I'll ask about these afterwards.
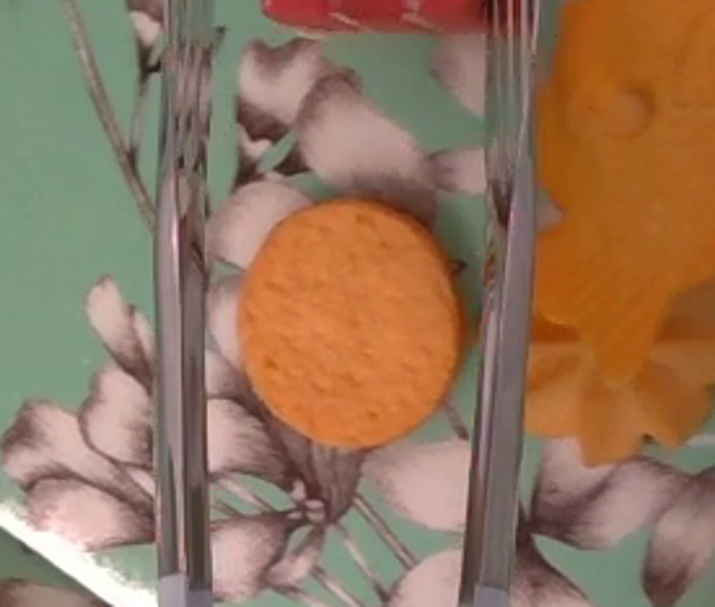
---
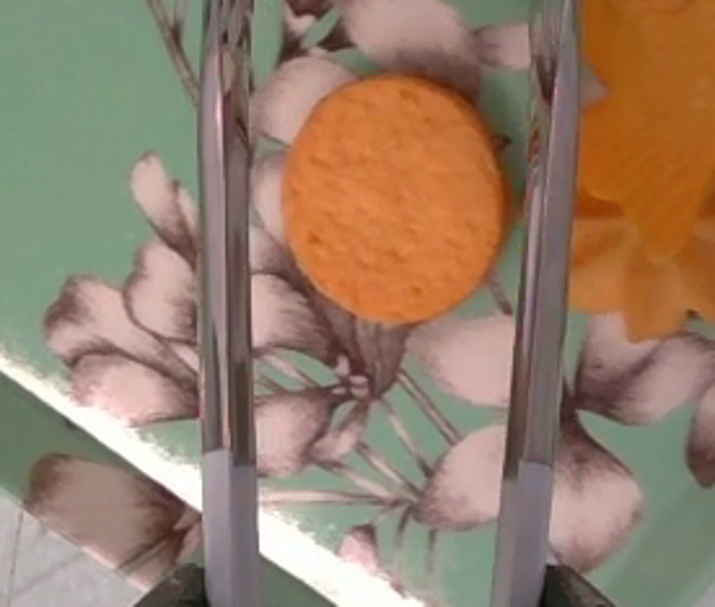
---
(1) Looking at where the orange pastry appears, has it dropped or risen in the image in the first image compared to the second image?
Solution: dropped
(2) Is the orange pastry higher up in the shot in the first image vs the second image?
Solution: no
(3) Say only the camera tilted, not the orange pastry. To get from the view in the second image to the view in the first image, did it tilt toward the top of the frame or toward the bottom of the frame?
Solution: toward the top of the frame
